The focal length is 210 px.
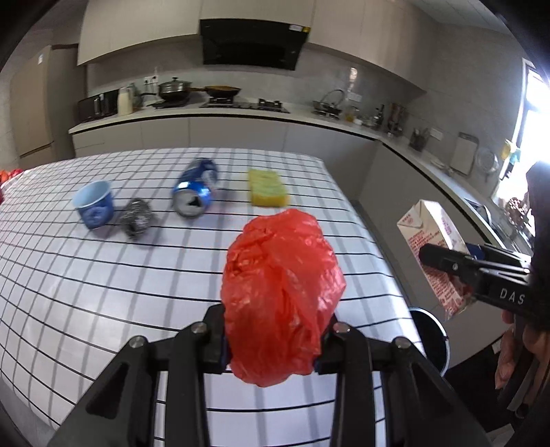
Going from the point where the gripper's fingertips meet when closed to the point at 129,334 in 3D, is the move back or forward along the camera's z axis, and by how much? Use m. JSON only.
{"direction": "forward", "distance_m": 0.031}

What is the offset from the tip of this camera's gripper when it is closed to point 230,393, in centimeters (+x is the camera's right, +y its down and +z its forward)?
(-3.3, 10.3, 1.2)

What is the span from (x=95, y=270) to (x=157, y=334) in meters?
0.133

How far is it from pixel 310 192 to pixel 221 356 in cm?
38.4

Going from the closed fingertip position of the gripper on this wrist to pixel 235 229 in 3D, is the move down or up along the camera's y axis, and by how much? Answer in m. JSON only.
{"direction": "up", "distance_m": 0.041}

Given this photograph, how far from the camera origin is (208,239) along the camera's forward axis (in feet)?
0.915

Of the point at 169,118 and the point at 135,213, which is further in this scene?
the point at 169,118

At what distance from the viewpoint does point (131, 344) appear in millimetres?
61

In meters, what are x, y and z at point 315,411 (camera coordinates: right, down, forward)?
(0.042, 0.158, 0.134)

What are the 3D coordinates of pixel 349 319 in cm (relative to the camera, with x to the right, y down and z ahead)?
(9.3, 9.7, 21.2)

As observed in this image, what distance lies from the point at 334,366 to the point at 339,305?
174 mm

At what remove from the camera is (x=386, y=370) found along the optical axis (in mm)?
60

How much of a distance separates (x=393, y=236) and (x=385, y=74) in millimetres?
1686

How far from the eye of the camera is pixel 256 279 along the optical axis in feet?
0.278

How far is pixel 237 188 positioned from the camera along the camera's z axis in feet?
1.272

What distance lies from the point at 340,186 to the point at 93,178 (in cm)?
191.2

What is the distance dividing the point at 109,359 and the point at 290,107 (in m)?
2.089

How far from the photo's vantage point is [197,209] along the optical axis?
0.287m

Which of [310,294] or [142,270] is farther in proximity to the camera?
[142,270]

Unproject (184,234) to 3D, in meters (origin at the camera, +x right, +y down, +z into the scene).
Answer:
(-0.117, 0.000, 0.280)

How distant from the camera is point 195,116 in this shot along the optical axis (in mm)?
1343

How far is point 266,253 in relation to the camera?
0.094 meters

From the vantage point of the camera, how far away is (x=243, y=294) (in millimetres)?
82

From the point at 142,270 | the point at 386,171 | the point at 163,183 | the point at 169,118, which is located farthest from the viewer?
the point at 386,171

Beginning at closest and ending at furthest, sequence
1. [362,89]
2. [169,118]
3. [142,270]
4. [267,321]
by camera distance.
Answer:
[267,321], [142,270], [169,118], [362,89]

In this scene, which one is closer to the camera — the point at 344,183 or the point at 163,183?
the point at 163,183

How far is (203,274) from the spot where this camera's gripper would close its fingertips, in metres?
0.130
